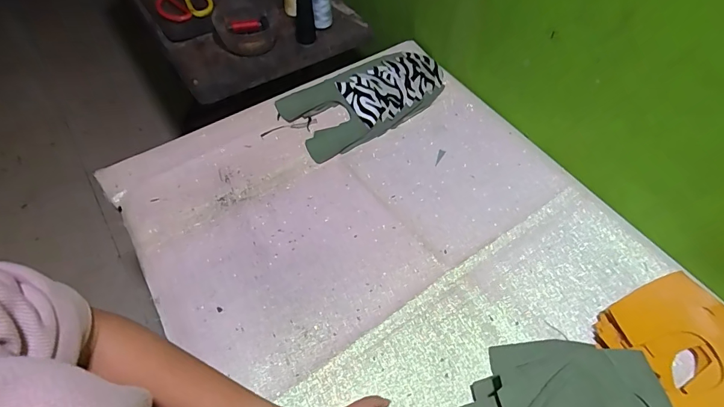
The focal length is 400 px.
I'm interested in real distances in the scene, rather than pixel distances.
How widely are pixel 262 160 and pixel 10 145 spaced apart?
1410 millimetres

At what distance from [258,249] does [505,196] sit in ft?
1.239

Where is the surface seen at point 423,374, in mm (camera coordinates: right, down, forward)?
(73, 204, 482)

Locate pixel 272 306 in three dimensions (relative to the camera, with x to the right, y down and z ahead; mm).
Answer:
(-115, 133, 518)

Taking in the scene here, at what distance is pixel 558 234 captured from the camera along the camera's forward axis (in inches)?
23.20

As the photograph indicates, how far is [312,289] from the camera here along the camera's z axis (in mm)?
534

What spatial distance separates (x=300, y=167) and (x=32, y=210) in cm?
128.7

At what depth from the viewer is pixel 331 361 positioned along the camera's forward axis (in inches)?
19.06

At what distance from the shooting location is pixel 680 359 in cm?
49.3

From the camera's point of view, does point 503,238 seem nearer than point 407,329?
No

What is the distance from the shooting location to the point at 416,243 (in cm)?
57.3

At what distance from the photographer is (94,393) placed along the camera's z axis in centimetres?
20.6

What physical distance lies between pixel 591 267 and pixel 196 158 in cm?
60.2

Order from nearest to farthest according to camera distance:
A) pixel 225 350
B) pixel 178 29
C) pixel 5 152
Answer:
pixel 225 350, pixel 178 29, pixel 5 152

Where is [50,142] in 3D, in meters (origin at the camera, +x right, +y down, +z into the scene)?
(-1.159, -0.227, 1.493)

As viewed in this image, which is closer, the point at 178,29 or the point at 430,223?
the point at 430,223

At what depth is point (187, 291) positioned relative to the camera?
51.8 centimetres

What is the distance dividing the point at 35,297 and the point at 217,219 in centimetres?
30.7

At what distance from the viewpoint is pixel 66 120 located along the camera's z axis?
1530 mm

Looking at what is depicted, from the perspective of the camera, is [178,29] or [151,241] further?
[178,29]

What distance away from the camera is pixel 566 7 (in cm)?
53.6

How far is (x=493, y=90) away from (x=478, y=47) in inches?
3.15

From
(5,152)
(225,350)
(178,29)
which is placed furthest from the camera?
(5,152)
